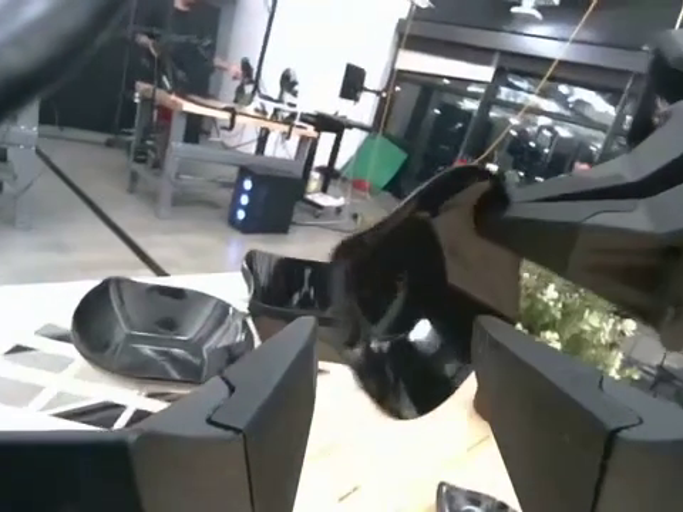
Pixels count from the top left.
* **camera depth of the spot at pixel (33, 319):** 0.26 m
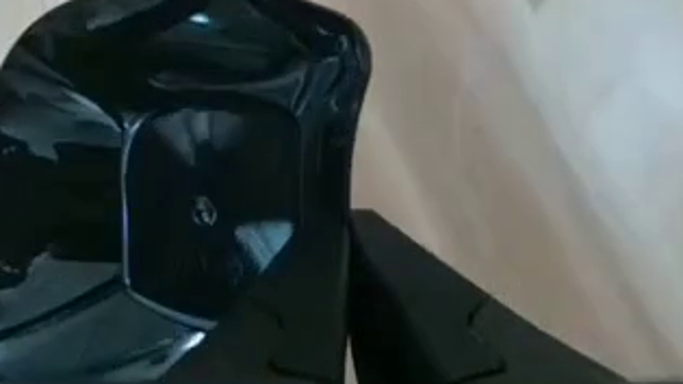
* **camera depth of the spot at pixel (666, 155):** 0.17 m
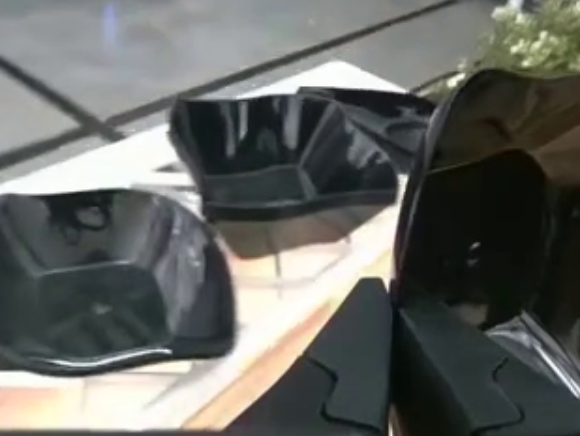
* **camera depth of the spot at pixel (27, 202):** 0.25 m
